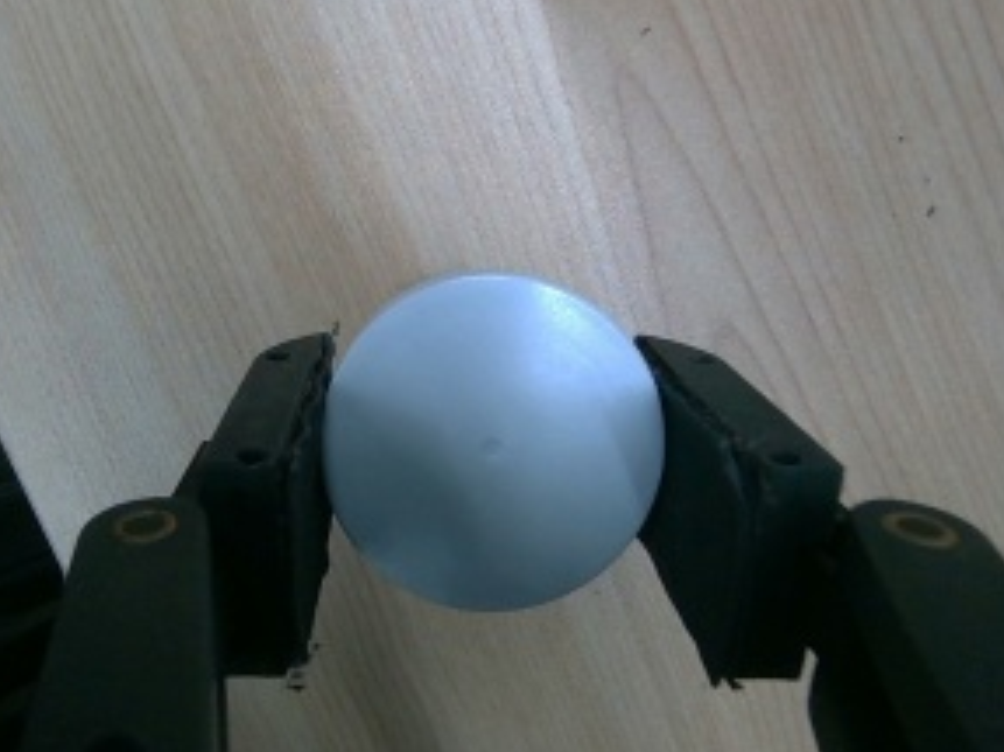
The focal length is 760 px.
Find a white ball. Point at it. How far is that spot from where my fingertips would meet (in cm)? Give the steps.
Where the fingertips would meet: at (475, 390), depth ≈ 11.2 cm
White ball: at (495, 414), depth ≈ 8.4 cm
Forward = object depth - fingertip depth = 8.4 - 11.2 = -2.8 cm
Right of the fingertips ≈ 0.0 cm
Down from the fingertips ≈ 0.1 cm
Straight-line distance = √(forward² + right² + down²) = √((-2.8)² + 0.0² + 0.1²) = 2.8 cm
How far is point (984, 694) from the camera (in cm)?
4.9
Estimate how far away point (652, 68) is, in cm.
13.7
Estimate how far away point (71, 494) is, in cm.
14.6
